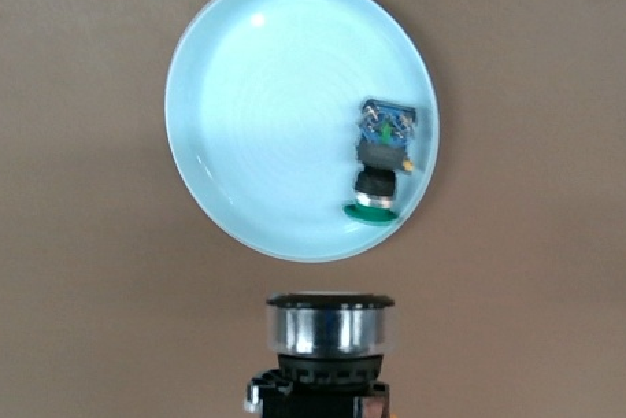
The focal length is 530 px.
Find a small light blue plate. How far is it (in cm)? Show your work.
Position in the image: (280, 62)
Edge pixels: (166, 117), (437, 117)
Size in the image = 437 - 166 = 271 px
True size ≈ 18.3 cm
Distance from the camera = focal length · true size / size in the image = 530 · 18.3 / 271 = 35.8 cm
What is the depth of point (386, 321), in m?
0.142
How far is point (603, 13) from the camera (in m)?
0.319
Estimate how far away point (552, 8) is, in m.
0.321
